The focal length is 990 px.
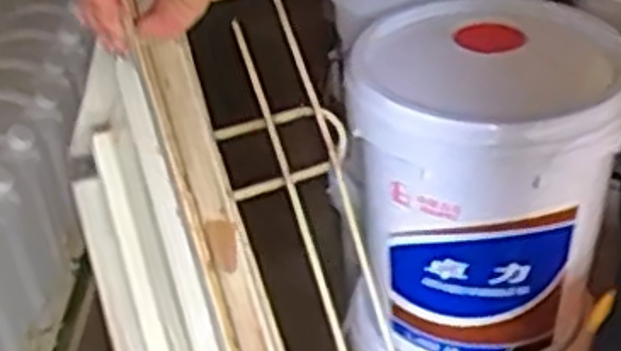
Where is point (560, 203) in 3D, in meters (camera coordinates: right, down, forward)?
(0.267, 0.030, 1.075)

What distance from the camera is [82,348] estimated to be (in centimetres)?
168.0

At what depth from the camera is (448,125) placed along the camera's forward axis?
1048 millimetres

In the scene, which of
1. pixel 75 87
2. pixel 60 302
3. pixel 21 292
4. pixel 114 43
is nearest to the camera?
pixel 114 43

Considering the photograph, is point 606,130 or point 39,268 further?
point 39,268

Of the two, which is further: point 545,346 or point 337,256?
point 337,256

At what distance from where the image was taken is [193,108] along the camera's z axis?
483 mm

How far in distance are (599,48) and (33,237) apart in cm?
92.0

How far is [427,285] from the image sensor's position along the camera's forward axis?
1145mm

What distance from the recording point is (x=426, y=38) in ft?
3.965

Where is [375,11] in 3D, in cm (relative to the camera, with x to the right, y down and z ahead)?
(8.3, -21.3, 129.6)

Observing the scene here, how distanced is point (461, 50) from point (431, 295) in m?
0.292

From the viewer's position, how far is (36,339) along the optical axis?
1.570m

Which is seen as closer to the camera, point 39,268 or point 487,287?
point 487,287

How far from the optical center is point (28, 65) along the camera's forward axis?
185.8 cm

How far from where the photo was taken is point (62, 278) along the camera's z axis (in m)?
1.676

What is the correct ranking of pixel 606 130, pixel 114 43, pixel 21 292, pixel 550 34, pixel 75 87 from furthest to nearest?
pixel 75 87
pixel 21 292
pixel 550 34
pixel 606 130
pixel 114 43

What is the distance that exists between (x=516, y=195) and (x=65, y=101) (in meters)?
0.987

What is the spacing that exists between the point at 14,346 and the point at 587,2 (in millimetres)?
979

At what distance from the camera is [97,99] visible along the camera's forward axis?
0.684 meters

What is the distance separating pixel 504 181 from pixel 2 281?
792 mm

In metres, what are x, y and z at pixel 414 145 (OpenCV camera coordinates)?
(0.110, -0.032, 1.061)

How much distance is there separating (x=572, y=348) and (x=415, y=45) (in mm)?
422
